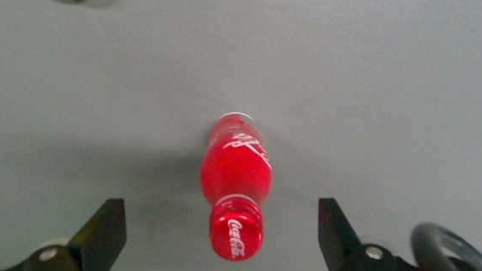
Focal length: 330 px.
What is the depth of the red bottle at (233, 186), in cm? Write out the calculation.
True size ≈ 4.4 cm
Edge pixels: (201, 186), (269, 186)
Apparent size = 269 - 201 = 68 px
Depth = focal length × true size / apparent size = 330 × 4.4 / 68 = 21.4 cm
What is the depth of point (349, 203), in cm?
35.4
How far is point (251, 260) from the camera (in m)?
0.36
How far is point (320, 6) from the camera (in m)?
0.32
